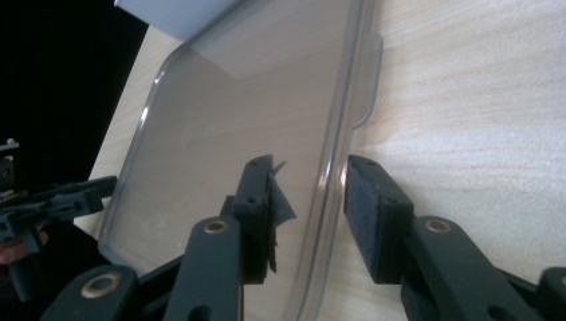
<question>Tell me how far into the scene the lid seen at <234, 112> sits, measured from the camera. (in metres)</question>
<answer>0.217</answer>
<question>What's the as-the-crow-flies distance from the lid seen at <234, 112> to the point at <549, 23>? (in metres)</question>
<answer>0.174</answer>
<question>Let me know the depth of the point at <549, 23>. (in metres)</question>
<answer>0.102</answer>
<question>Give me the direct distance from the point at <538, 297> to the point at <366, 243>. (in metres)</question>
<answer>0.035</answer>
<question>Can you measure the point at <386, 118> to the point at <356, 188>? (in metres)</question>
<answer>0.043</answer>
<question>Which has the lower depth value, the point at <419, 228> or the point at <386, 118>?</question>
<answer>point at <419, 228></answer>
